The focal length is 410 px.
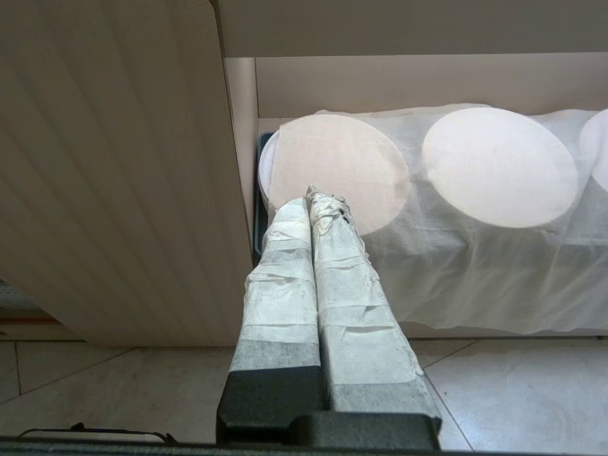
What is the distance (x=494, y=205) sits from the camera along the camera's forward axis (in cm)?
63.0

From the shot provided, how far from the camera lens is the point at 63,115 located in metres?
0.333

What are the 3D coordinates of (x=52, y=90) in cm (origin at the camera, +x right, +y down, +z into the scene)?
(-20.4, -11.1, 31.0)

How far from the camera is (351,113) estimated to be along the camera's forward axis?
0.789m

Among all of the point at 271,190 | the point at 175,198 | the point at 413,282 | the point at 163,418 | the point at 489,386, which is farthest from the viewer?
the point at 489,386

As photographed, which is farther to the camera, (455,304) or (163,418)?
(163,418)

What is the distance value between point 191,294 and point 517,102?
70.2cm

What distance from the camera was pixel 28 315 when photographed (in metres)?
0.902

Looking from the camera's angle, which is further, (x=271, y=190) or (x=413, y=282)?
(x=413, y=282)

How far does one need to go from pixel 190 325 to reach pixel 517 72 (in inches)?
30.39

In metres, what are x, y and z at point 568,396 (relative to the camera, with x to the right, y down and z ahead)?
(0.595, 0.380, 0.945)

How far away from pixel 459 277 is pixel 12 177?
0.630 meters

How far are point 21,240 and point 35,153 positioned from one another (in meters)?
0.205

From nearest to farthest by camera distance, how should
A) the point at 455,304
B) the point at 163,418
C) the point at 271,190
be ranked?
the point at 271,190 → the point at 455,304 → the point at 163,418

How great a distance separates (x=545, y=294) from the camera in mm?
711

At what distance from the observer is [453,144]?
0.685 m

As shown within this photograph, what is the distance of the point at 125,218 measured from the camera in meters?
0.473

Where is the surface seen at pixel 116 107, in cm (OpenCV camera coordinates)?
(-15.9, -10.1, 33.0)

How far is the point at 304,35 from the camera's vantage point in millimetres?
302

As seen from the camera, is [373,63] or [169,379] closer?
[373,63]

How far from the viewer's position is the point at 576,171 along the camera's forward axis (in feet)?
2.178

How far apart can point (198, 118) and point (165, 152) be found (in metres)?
0.059

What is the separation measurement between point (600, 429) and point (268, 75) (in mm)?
1021
